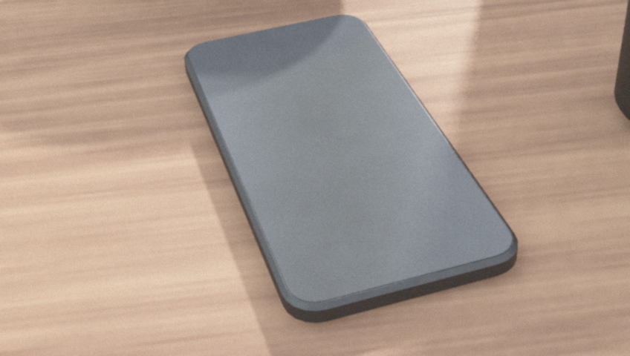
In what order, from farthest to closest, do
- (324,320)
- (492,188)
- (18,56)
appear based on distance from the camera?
(18,56)
(492,188)
(324,320)

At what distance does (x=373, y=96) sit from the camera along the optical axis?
1.269 feet

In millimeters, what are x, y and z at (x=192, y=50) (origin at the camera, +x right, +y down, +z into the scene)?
(-48, -49, 417)

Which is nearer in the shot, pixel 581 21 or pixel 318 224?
pixel 318 224

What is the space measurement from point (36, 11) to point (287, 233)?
193 mm

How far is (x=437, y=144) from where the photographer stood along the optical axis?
363 millimetres

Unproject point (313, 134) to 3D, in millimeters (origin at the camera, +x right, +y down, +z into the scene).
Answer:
(-1, -15, 371)

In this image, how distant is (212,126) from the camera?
1.246 feet

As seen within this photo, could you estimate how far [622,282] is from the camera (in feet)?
1.051

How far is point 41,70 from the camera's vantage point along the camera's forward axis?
426 millimetres

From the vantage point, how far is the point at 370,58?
0.407 m

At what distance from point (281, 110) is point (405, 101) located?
0.044 m

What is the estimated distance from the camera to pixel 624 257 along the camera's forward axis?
1.078 ft

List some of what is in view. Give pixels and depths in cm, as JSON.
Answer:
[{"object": "phone", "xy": [343, 170], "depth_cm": 35.5}]

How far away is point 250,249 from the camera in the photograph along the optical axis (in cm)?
33.9

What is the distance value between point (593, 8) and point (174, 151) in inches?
7.31

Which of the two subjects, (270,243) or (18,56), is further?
(18,56)

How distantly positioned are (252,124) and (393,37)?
8.6cm
